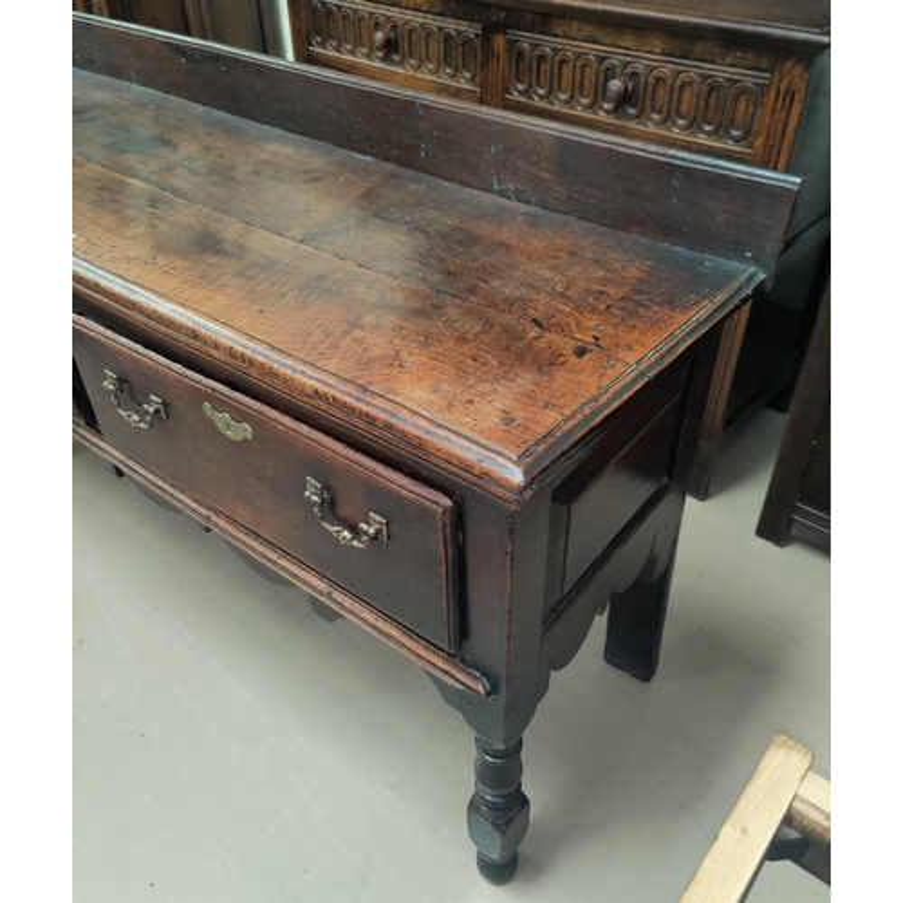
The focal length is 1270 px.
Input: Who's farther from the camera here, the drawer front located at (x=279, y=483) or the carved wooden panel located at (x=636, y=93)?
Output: The carved wooden panel
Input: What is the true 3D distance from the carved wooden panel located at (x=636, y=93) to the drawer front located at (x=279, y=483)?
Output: 96.7 centimeters
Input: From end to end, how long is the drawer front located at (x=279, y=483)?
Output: 52.9 centimeters
